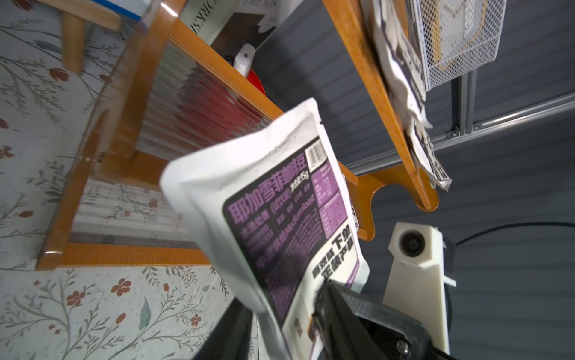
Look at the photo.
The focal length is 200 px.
Prompt: does the gripper's pointing line pass within 1 inch of the barcode at (316, 155)
True or false?
Response: False

Prompt: Say the depth of the barcode at (316, 155). Report lengths in inches. Round it. Leave out the unit.
Response: 4

